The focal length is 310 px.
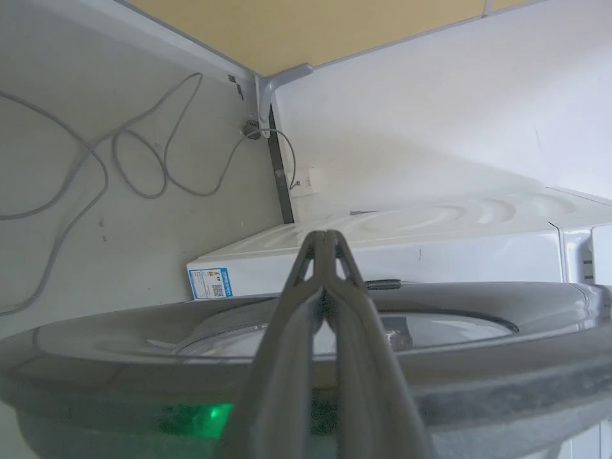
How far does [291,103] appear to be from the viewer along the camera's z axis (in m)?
1.13

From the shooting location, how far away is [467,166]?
0.94 metres

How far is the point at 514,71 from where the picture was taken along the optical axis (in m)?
0.85

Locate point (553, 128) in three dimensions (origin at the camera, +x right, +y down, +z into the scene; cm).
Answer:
(72.1, -29.5, 83.7)

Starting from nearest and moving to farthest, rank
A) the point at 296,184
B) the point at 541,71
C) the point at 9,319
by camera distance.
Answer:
the point at 9,319
the point at 541,71
the point at 296,184

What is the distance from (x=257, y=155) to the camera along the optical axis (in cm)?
103.5

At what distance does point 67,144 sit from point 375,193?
2.712 ft

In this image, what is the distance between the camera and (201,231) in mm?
798

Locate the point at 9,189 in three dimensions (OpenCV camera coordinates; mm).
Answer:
(-441, -60, 480)

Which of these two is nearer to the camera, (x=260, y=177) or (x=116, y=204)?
(x=116, y=204)

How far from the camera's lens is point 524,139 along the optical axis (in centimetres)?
87.1

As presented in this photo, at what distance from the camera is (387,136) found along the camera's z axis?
1022mm

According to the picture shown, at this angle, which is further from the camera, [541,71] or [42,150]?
[541,71]

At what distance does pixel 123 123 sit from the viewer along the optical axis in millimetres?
650

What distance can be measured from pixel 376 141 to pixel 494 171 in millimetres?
383

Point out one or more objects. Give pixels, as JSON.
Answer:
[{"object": "blue sticker", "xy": [209, 291]}]

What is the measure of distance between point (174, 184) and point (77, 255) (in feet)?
0.83

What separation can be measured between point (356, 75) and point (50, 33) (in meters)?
0.81
